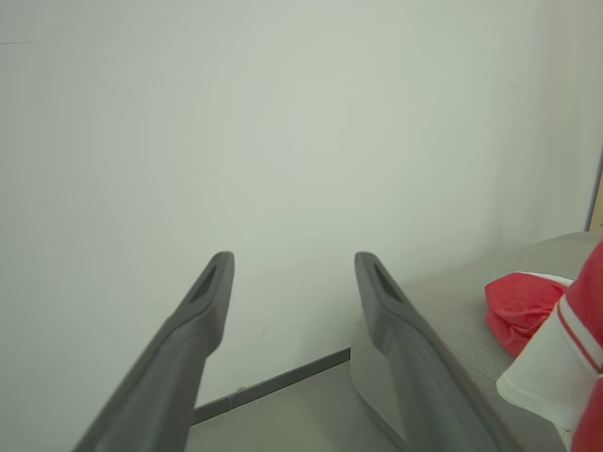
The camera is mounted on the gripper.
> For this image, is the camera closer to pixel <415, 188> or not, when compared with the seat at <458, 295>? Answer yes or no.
No.
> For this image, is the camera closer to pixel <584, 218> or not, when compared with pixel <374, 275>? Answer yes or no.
No.
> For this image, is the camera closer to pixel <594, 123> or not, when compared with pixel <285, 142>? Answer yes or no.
No.
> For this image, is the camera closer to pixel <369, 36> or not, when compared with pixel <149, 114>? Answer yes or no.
No.
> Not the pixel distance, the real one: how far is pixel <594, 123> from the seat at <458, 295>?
1439 mm.
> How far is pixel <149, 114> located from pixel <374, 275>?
665 mm.
